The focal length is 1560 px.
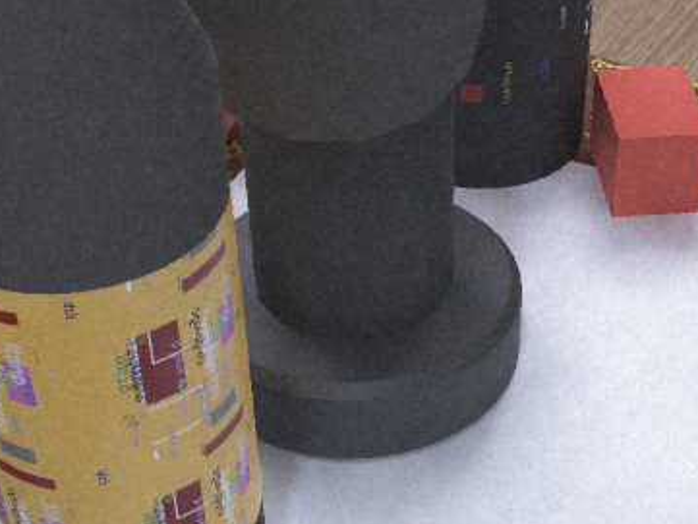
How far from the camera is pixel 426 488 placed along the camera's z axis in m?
0.514

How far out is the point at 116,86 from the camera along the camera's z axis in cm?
34.1

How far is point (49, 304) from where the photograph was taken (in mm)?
364

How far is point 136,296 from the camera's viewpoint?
0.368 metres

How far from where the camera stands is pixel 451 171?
51.2cm

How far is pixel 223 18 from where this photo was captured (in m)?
0.432

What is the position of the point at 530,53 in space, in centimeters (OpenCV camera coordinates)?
(7.1, -8.1, 60.7)

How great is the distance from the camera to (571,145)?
0.654 meters

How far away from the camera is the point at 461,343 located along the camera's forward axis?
1.697 feet

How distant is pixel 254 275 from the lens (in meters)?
0.549
